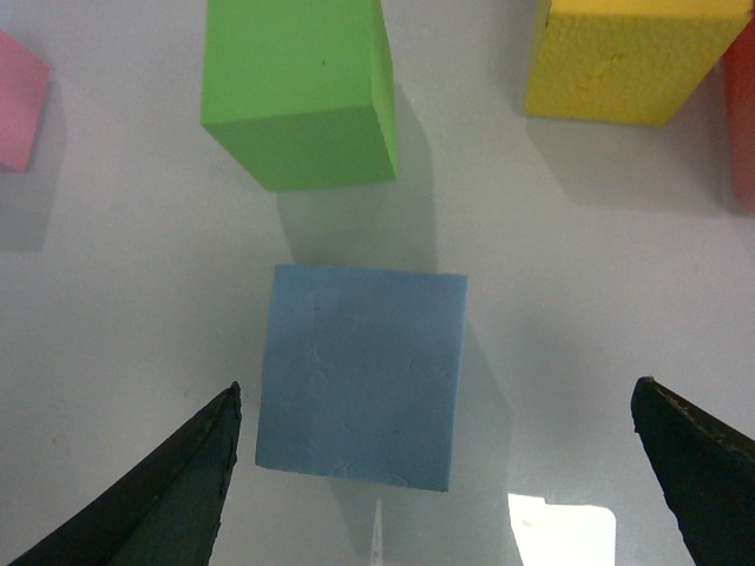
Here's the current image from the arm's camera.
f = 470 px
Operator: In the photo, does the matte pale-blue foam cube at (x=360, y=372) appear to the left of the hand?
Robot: yep
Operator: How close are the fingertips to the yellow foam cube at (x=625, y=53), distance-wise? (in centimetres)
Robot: 14.5cm
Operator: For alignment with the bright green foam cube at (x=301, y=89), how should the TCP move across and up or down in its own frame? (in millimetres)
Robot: left: 34mm, up: 49mm
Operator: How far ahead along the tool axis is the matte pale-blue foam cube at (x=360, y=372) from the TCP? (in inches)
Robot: 1.1in
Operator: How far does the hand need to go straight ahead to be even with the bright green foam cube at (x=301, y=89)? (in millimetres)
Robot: 94mm
